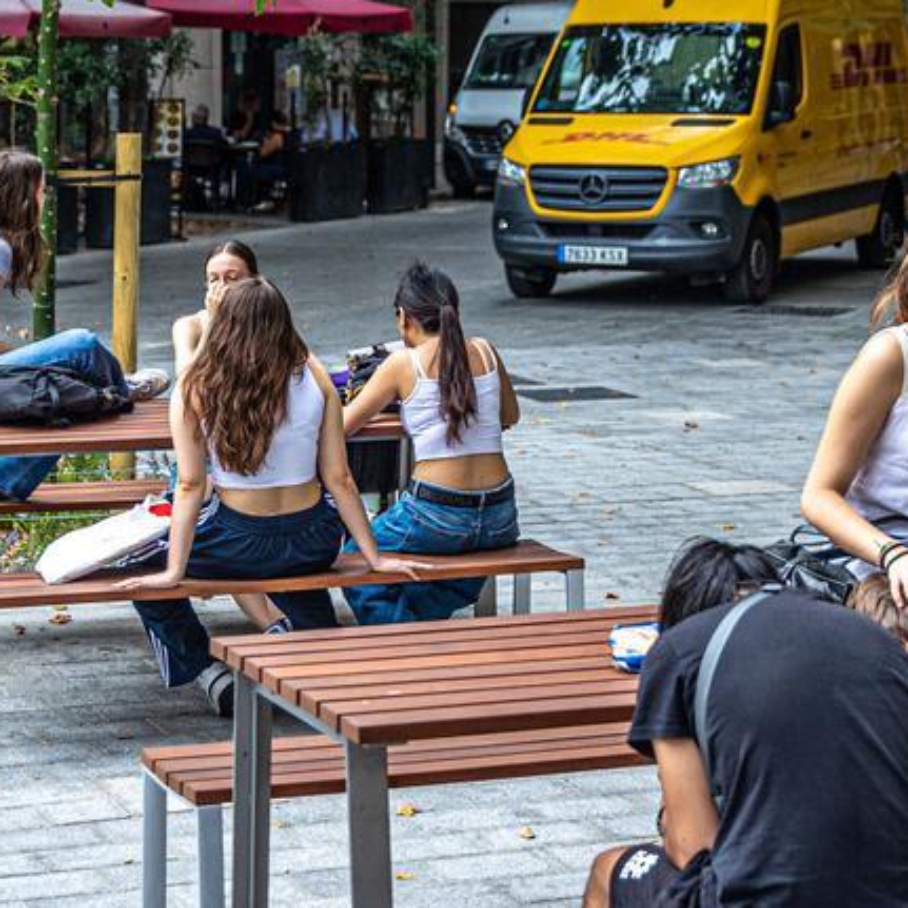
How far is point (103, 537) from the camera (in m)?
7.496
